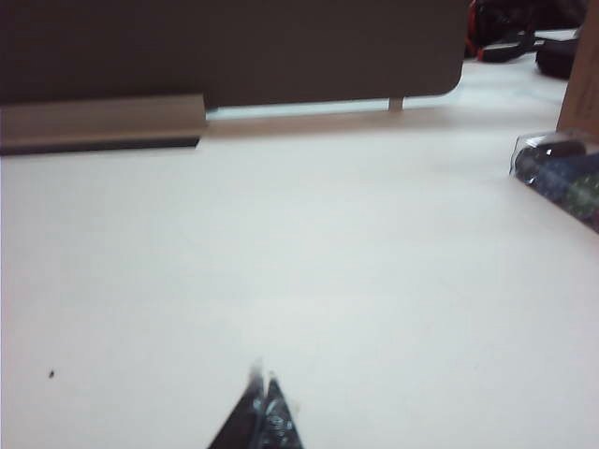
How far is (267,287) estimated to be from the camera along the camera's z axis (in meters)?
0.347

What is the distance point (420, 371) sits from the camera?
0.267 meters

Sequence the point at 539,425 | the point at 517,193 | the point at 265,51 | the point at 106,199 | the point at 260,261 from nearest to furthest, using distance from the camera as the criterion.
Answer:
the point at 539,425 → the point at 260,261 → the point at 517,193 → the point at 106,199 → the point at 265,51

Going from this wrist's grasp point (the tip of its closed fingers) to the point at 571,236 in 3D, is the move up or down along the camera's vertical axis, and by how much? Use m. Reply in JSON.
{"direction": "up", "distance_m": 0.025}

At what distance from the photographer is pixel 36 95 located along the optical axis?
28.16 inches

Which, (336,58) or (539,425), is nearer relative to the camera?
(539,425)

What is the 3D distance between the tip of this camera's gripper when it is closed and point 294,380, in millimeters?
182

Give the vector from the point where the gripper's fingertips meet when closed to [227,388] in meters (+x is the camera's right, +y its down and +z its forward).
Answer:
(-0.039, 0.065, 0.168)

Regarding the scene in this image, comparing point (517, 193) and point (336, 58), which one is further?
point (336, 58)

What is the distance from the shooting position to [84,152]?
64.7 cm

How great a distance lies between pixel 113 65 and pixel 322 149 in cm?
37.0

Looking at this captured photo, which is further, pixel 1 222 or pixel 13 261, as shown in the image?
pixel 1 222

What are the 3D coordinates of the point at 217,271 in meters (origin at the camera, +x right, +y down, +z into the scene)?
(-0.076, 0.042, 0.371)

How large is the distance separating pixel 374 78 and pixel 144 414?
0.600 metres

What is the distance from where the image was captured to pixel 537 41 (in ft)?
3.460

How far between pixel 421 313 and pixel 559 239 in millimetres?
166

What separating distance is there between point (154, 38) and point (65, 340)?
514 millimetres

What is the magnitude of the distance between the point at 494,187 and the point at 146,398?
40.3 centimetres

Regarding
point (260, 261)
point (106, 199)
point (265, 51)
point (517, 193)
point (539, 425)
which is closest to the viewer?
point (539, 425)

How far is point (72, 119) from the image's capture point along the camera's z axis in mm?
695

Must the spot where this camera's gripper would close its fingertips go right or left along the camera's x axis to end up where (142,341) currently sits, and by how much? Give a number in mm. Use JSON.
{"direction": "left", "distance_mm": 106}

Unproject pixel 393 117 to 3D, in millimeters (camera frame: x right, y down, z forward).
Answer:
(148, -176, 710)

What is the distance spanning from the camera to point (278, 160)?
582mm

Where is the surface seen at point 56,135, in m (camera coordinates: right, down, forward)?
(-0.412, -0.146, 0.711)

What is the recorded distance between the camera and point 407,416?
0.241 m

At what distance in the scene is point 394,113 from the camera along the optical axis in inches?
28.49

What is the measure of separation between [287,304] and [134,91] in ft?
1.785
